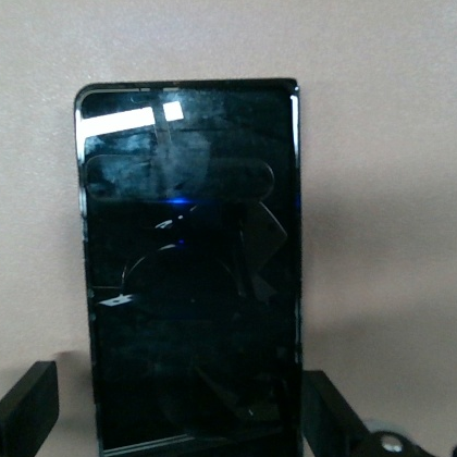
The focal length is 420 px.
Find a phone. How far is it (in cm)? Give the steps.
Location: (189, 164)
Endpoints: (87, 283), (300, 279)
Size in pixels = √((300 - 87)² + (283 - 279)²) = 213 px
True size ≈ 7.1 cm
Depth = focal length · true size / size in pixels = 420 · 7.1 / 213 = 14.0 cm
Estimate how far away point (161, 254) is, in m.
0.14
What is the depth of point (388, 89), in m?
0.14
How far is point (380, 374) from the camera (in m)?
0.15
